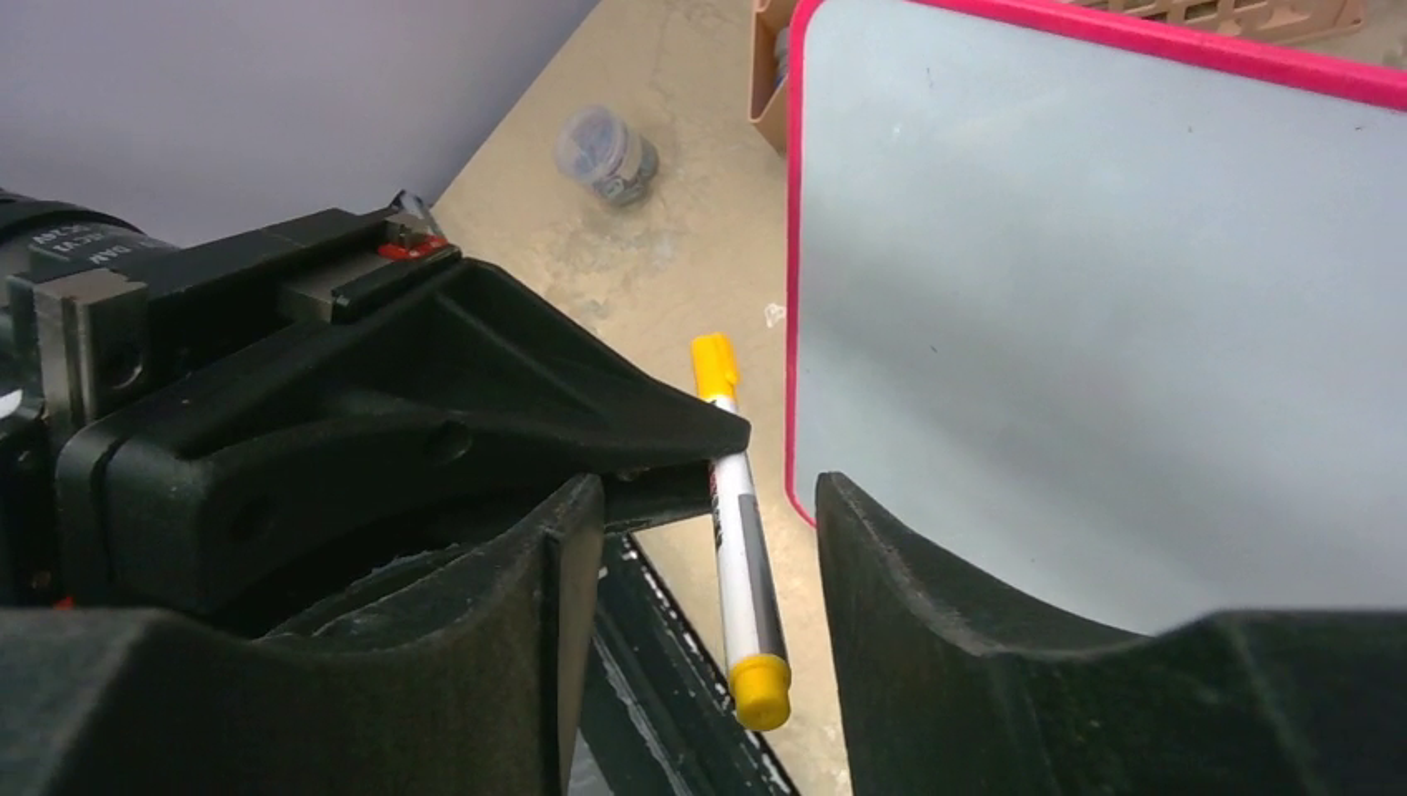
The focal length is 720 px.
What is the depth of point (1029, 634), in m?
0.07
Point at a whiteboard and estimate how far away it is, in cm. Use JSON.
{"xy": [1097, 365], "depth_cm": 22.7}
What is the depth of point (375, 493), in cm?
11.5
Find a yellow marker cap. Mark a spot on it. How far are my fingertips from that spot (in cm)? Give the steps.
Where the fingertips would meet: pixel (709, 484), depth ≈ 15.0 cm
Yellow marker cap: pixel (759, 679), depth ≈ 11.7 cm
Forward = object depth - fingertip depth = 11.7 - 15.0 = -3.3 cm
Right of the fingertips ≈ 0.8 cm
Down from the fingertips ≈ 2.8 cm
Total distance = √(forward² + right² + down²) = √((-3.3)² + 0.8² + 2.8²) = 4.4 cm
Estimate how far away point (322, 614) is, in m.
0.12
